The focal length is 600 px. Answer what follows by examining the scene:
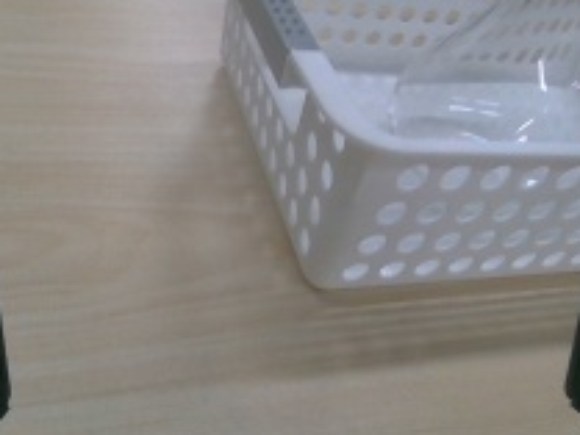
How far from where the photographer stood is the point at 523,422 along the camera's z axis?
203 millimetres

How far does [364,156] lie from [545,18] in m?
0.107

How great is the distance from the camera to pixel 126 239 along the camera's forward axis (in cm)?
21.3

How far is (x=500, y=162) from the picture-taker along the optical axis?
0.174 meters

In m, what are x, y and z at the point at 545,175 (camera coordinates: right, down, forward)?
(0.075, -0.012, 0.188)

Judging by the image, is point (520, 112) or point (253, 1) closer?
point (253, 1)

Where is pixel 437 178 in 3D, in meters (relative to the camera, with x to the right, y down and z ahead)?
(0.041, -0.011, 0.177)

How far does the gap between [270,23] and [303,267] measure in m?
0.083

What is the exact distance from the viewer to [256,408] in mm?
180

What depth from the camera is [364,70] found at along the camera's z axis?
331mm

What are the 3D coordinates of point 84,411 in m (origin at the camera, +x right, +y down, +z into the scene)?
(-0.059, 0.056, 0.165)

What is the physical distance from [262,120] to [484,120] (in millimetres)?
84

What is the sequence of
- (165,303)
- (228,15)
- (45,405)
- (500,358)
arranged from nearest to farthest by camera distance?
1. (45,405)
2. (165,303)
3. (500,358)
4. (228,15)

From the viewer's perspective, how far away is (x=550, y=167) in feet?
0.605

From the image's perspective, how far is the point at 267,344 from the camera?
0.198 meters

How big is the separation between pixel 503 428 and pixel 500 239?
0.205 ft

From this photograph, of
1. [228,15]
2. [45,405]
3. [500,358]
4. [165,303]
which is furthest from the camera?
[228,15]

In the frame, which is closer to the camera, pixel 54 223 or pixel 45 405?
pixel 45 405

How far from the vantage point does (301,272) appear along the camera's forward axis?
0.224 metres

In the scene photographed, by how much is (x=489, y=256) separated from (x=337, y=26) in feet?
0.497

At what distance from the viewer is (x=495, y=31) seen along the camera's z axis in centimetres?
23.7

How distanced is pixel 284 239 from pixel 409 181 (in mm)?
72

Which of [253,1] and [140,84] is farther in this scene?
[140,84]
